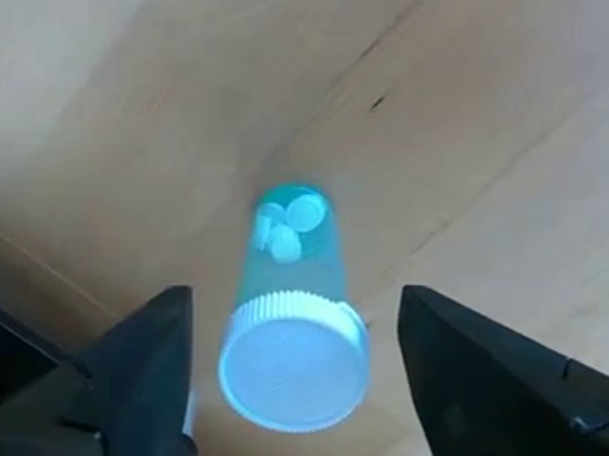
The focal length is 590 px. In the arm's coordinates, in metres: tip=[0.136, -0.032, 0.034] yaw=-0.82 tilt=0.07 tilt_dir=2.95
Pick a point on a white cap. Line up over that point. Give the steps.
White cap: at (293, 360)
Spot straight below the gripper: (294, 317)
Offset right in the picture: about -0.001 m
Offset up in the picture: about -0.004 m
Picture right, in the arm's axes = (cos(yaw), sin(yaw)) = (cos(-0.82), sin(-0.82)) = (0.682, -0.731)
Picture up, in the arm's axes = (-sin(yaw), cos(yaw)) = (0.731, 0.682)
Move = offset right * picture right + offset up * picture up = -0.001 * (0.682, -0.731) + (-0.004) * (0.731, 0.682) = (-0.004, -0.002) m
Goal = tip + move = (0.136, -0.032) + (-0.004, -0.002) = (0.132, -0.034) m
Length of the move = sqrt((-0.004)^2 + (-0.002)^2) = 0.004 m
Lined up already (within 0.02 m)? 0.004 < 0.02, so yes
